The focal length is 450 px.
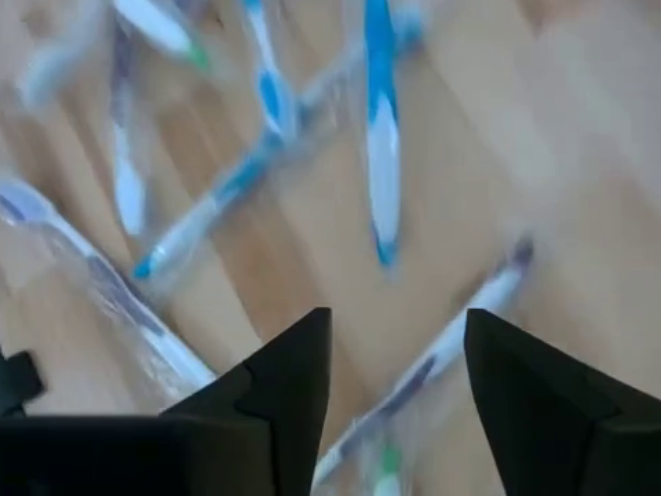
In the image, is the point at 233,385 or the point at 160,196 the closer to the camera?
the point at 233,385

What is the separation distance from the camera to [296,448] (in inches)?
2.89

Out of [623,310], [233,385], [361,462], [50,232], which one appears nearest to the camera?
[233,385]

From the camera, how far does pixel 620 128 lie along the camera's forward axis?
17.5cm

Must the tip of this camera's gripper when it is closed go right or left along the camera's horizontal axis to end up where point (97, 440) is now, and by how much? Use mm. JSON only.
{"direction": "left", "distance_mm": 36}

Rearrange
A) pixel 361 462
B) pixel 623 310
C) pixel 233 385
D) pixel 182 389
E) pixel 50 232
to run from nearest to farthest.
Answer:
1. pixel 233 385
2. pixel 623 310
3. pixel 361 462
4. pixel 182 389
5. pixel 50 232

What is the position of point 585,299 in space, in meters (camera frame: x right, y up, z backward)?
(0.104, -0.021, -0.175)

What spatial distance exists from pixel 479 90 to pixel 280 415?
6.84 inches

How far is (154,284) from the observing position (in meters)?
0.227

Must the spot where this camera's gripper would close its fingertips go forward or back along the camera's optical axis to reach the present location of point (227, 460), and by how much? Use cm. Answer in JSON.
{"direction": "back", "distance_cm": 6.3}

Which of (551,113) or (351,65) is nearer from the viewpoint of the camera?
(551,113)

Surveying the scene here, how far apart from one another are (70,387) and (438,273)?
0.654 feet

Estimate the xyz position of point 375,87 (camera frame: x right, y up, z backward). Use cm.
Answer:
(1.9, 6.7, -18.6)

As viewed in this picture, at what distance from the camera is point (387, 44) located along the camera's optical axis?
0.187 meters

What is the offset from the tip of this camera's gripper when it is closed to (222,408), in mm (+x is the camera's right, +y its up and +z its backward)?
(-32, -3, 47)

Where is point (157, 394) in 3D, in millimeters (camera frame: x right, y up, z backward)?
(-85, -73, -226)

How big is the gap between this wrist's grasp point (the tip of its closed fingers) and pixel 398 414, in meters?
0.101

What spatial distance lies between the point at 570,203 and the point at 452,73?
0.249 ft

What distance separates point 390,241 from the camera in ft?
0.635

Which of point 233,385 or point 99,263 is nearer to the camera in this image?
point 233,385

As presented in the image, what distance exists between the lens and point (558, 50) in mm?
183

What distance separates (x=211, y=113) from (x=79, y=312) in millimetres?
125

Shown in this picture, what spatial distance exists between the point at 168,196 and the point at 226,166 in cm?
3.5

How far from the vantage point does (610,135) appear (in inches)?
6.91

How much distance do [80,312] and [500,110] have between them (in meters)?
0.231

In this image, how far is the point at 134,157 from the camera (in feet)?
0.747

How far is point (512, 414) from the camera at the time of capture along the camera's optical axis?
0.255 feet
